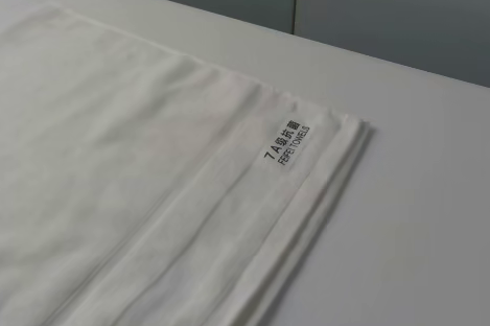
Is the label at (288, 142) more than 41mm in width? Reply YES or NO.
NO
